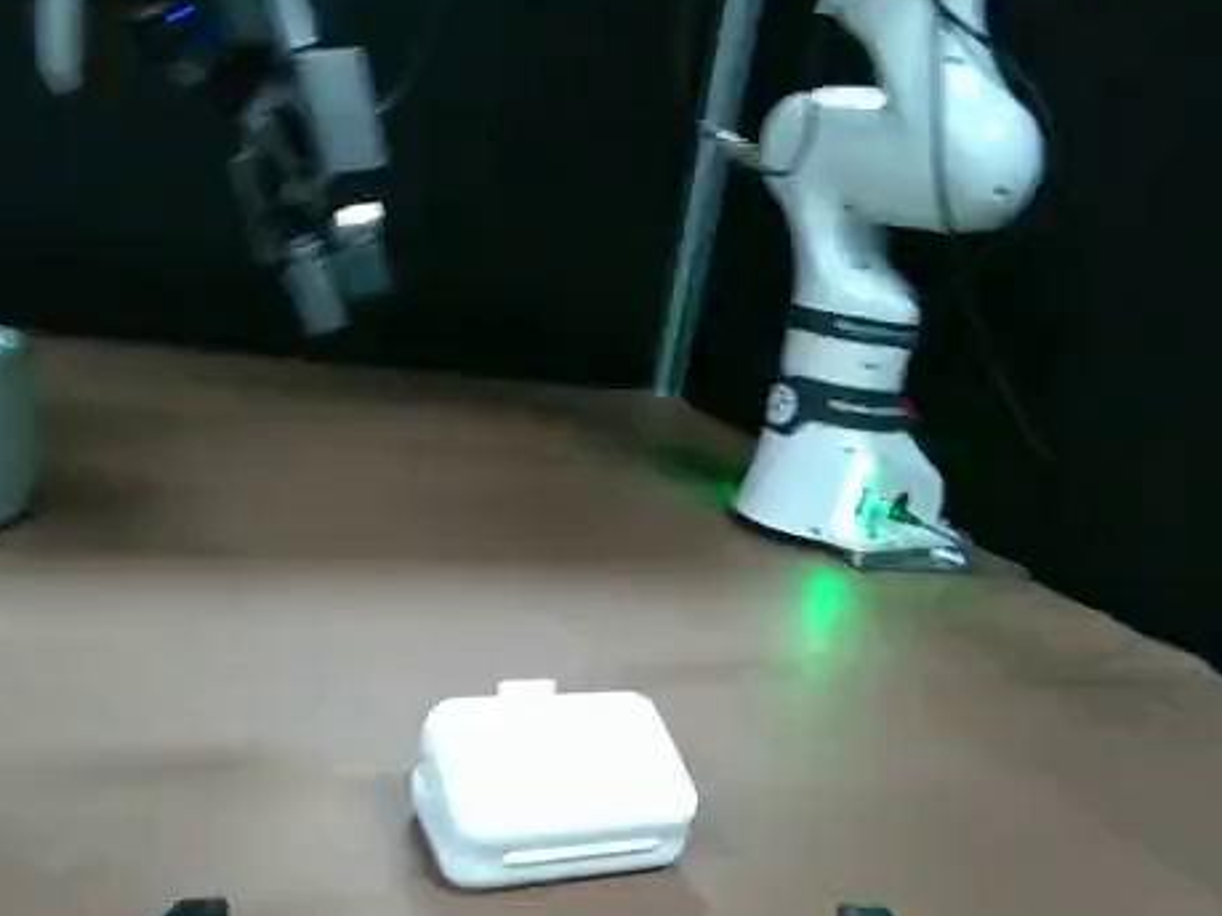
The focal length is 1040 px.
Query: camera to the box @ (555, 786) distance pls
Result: About 41.4 centimetres.
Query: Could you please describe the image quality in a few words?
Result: Blurry, with a dark background
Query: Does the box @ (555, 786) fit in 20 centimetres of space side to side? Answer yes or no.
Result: Yes.
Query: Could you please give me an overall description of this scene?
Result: A closed white case with rounded corners sits on a brown tabletop in the foreground. A white robot arm with dark bands stands on the right, with a green light glowing at its base, and part of a pale green object shows at the left edge. Other equipment hangs at the upper left against a black background.
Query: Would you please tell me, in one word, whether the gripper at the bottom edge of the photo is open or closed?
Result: Open
